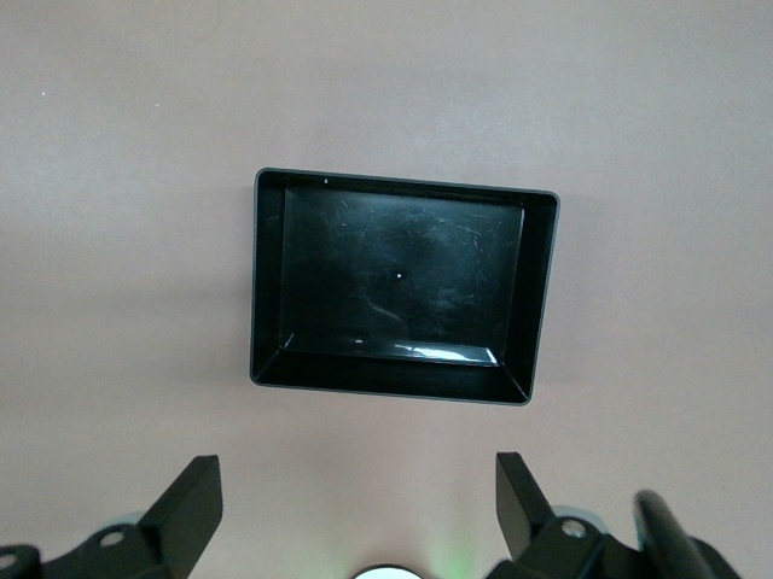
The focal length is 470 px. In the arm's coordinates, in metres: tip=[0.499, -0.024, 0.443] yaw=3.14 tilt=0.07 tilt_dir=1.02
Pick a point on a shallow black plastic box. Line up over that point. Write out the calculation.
Shallow black plastic box: at (401, 288)
Where the gripper would land: (390, 276)
Gap right in the picture: about 0.014 m
Gap up in the picture: about -0.017 m
Picture right, in the arm's axes = (cos(yaw), sin(yaw)) = (cos(3.14), sin(3.14)) = (-1.000, 0.002)
Picture up, in the arm's axes = (-sin(yaw), cos(yaw)) = (-0.002, -1.000)
Move = gap right * picture right + gap up * picture up = 0.014 * (-1.000, 0.002) + (-0.017) * (-0.002, -1.000) = (-0.014, 0.017) m
Target = tip + move = (0.499, -0.024) + (-0.014, 0.017) = (0.485, -0.007) m
Length of the move = sqrt((-0.014)^2 + 0.017^2) = 0.022 m
Lined up before moving (within 0.02 m)? 0.022 >= 0.02, so no
